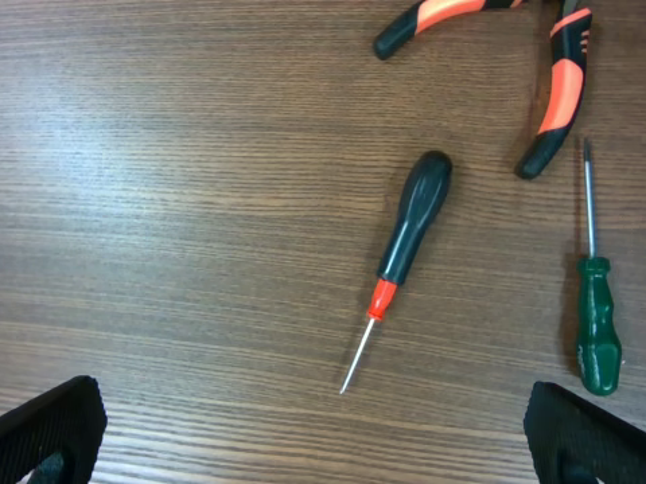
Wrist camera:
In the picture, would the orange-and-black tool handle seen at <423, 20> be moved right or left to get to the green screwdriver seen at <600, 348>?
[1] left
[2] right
2
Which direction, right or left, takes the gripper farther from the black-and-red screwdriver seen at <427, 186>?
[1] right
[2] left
2
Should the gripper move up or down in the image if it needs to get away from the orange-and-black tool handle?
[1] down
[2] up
1
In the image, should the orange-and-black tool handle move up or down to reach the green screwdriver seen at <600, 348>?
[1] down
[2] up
1
